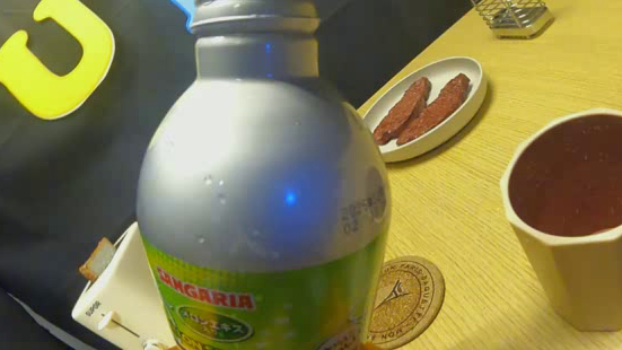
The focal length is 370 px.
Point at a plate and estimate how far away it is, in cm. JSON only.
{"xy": [455, 120], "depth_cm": 34.6}
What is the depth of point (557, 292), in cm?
12.2
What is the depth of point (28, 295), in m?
0.742
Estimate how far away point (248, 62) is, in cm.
7.5
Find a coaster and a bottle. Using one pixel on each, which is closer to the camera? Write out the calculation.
Coaster: at (405, 302), depth ≈ 24.4 cm
Bottle: at (263, 234), depth ≈ 7.2 cm
Depths: 7.2 < 24.4
Answer: bottle
